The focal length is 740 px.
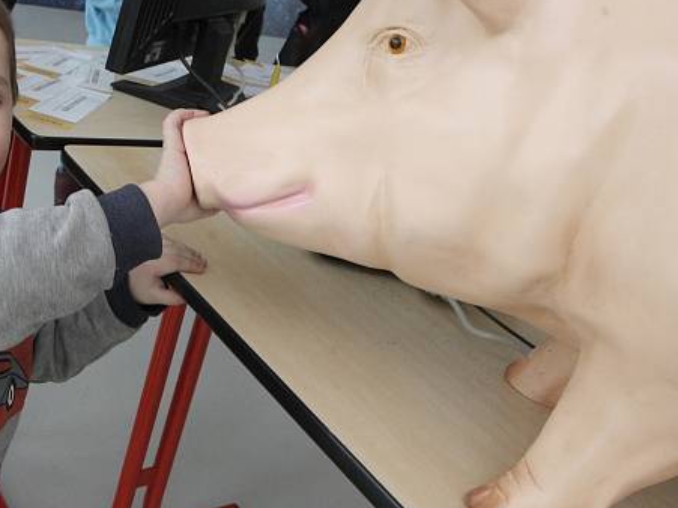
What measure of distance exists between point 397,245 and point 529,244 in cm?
11

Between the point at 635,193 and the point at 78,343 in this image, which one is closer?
the point at 635,193

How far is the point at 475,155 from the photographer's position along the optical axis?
0.60m

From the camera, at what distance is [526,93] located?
0.59 meters

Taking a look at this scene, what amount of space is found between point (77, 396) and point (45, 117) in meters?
0.72

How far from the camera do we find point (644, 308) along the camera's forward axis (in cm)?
58

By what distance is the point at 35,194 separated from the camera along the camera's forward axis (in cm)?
236

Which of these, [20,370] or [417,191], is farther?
[20,370]

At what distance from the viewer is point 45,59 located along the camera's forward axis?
148 centimetres

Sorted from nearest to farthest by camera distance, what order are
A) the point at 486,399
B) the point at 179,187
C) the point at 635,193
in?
the point at 635,193, the point at 179,187, the point at 486,399

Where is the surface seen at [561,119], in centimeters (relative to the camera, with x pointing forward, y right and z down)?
(59, 17, -10)

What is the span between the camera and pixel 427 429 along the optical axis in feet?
2.45

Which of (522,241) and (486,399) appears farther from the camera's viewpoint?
(486,399)

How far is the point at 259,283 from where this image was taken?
90cm

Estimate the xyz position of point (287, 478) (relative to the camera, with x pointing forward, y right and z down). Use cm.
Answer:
(165, -12, 48)

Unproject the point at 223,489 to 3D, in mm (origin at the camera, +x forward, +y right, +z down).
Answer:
(1571, -244, 487)

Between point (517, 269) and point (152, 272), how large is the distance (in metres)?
0.41

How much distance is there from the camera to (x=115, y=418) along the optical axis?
1.61 m

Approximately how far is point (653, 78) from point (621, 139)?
48 millimetres

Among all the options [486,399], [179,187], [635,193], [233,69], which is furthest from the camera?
[233,69]

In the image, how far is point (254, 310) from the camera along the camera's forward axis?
0.84 m

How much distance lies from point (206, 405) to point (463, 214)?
1.29m

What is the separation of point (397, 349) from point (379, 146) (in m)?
0.31
